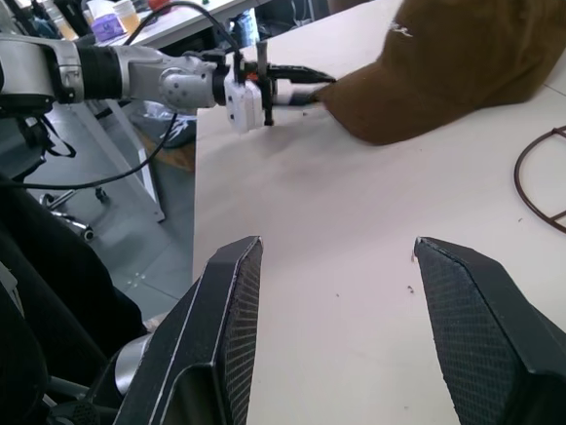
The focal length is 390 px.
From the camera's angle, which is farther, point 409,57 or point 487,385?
point 409,57

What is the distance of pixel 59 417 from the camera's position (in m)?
0.317

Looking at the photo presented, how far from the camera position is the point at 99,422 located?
328mm

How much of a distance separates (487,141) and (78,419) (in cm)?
46.2

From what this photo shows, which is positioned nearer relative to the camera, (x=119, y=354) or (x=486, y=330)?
(x=486, y=330)

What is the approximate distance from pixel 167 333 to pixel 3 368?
238mm

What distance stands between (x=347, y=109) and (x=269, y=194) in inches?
5.45

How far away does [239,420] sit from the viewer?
6.8 centimetres

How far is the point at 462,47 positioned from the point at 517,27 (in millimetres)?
65

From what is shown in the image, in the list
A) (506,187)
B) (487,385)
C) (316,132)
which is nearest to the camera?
(487,385)

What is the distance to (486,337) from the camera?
0.067 m

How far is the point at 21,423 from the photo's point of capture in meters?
0.245

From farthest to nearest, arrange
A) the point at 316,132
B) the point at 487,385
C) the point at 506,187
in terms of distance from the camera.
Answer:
the point at 316,132
the point at 506,187
the point at 487,385

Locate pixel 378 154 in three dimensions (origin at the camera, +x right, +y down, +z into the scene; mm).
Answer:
(104, -63, 423)

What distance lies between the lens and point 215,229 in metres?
0.405

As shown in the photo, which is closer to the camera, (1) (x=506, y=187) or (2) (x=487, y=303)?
(2) (x=487, y=303)

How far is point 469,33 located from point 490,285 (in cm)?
40.6

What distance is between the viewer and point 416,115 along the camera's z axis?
423 millimetres

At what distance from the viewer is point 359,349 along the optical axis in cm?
25.9

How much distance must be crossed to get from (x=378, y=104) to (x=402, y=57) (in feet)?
0.177

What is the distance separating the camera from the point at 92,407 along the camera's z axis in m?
0.340

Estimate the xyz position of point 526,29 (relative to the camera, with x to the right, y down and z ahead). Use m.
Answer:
(0.258, -0.194, 0.408)

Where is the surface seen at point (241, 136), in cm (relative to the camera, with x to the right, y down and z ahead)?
(-5.7, -10.3, 52.8)
